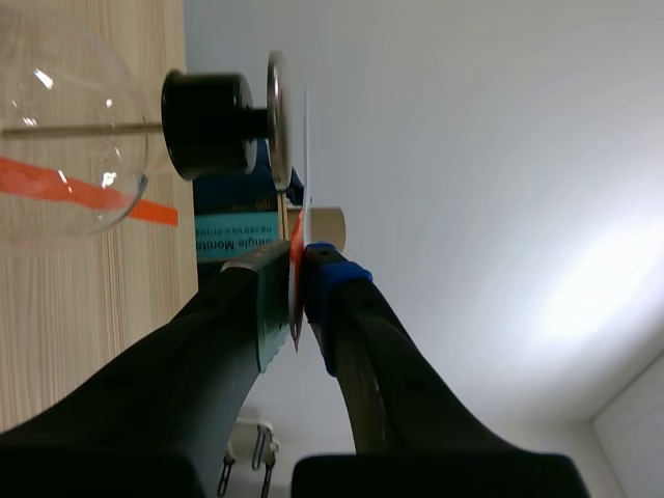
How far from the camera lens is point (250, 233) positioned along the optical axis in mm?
596

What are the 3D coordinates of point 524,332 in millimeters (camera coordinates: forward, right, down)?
(1625, 749, 346)

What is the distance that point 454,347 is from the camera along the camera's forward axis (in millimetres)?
1690

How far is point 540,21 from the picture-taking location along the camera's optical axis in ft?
2.812

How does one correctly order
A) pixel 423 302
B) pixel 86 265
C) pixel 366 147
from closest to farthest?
1. pixel 86 265
2. pixel 366 147
3. pixel 423 302

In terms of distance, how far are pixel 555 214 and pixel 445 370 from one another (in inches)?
36.38

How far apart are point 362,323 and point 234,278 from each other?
0.034 m

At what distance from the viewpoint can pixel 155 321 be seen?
0.393 meters

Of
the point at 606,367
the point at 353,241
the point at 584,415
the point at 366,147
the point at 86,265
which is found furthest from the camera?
the point at 584,415

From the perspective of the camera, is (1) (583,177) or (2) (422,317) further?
(2) (422,317)

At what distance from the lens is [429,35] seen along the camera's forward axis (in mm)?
869

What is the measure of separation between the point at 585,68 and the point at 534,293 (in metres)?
0.794

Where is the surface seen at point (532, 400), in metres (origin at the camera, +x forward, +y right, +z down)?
(2.080, 1.006, 0.799)

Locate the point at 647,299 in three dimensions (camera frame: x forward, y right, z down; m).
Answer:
(1.495, 1.156, 0.197)

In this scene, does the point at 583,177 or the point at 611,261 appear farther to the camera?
the point at 611,261

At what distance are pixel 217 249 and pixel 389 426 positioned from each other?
55.8 centimetres

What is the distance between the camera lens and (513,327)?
1598 millimetres

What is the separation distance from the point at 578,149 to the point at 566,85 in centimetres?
19.2

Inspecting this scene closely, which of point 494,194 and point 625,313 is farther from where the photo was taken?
point 625,313

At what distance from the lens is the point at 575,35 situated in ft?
2.877

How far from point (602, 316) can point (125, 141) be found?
1832 millimetres

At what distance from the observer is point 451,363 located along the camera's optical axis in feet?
5.846

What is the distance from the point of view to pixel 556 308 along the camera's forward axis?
59.85 inches
